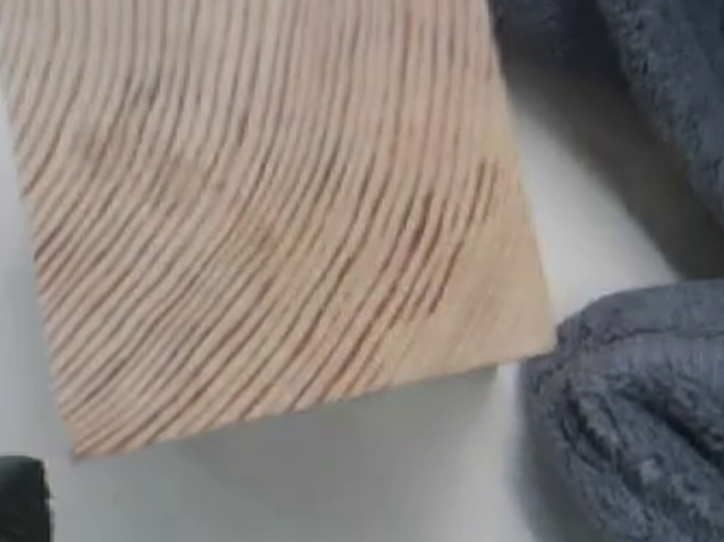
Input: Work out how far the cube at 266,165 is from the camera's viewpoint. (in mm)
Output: 172
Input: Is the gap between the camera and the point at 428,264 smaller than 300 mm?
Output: Yes
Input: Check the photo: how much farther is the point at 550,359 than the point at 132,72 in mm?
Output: 62
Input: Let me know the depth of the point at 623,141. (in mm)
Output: 249
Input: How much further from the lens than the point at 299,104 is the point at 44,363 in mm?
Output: 74
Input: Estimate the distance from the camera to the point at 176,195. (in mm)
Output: 171
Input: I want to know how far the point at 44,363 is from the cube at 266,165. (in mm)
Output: 101
